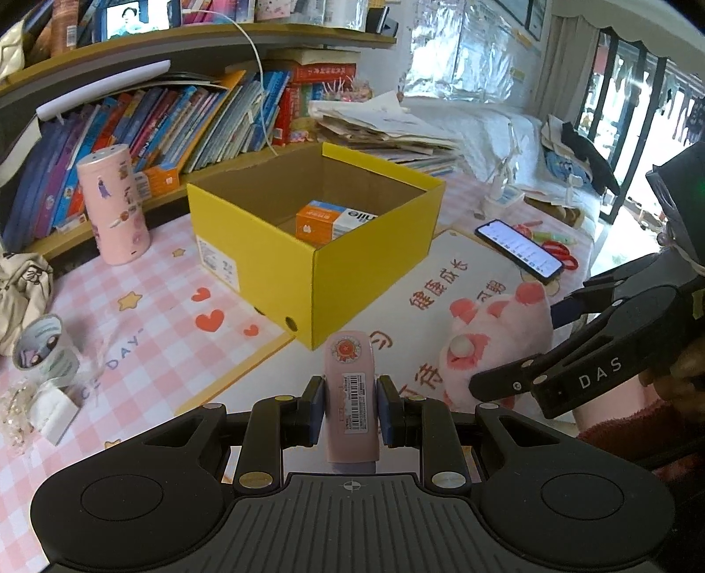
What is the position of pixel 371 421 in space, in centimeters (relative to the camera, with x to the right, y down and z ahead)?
(0.7, 4.8, 12.9)

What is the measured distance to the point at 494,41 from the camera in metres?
1.51

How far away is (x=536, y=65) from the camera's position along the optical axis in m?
2.17

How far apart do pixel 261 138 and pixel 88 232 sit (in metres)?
0.42

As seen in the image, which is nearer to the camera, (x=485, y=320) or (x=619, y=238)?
(x=485, y=320)

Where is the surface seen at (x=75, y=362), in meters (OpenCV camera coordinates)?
(-0.306, 0.063, 0.261)

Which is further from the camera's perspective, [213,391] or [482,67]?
[482,67]

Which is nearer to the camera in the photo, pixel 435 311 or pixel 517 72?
pixel 435 311

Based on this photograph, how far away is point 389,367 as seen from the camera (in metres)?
0.32

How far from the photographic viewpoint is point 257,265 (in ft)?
1.03

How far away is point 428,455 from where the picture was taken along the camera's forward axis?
0.07 metres

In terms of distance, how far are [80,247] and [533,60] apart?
11.422ft

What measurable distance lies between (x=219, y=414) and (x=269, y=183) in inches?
16.13

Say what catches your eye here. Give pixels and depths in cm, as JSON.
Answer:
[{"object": "yellow box", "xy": [352, 246], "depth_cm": 28.6}]

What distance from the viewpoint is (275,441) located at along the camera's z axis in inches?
2.98

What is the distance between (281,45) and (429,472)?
0.85 m

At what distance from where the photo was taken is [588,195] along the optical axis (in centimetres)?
205.1

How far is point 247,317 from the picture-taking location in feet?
1.16
